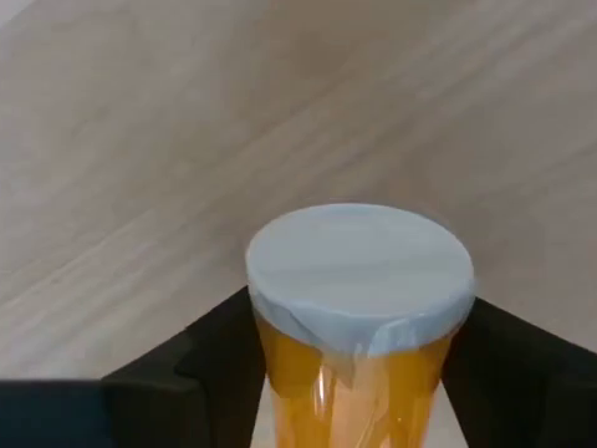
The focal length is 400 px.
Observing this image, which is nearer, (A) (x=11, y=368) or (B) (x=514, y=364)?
(B) (x=514, y=364)

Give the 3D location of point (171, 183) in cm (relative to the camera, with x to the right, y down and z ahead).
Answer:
(-3.1, -1.0, 9.9)

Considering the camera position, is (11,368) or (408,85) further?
(11,368)

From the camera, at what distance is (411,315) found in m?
0.068

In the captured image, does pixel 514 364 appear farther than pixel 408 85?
No

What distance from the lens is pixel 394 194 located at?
102mm

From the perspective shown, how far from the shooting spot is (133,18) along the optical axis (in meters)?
0.085

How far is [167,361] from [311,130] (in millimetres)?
59

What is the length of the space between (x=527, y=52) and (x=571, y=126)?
0.022 meters

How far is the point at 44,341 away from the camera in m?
0.117

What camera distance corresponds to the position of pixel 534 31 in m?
0.087

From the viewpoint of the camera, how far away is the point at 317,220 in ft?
0.297

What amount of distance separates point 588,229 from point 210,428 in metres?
0.108

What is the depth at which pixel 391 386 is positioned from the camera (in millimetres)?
75

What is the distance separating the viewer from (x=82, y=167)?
0.318 feet

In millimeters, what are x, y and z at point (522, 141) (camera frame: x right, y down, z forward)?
(55, -20, 97)

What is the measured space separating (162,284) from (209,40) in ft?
0.207

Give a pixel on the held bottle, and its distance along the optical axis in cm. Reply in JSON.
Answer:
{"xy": [358, 312], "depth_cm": 6.8}
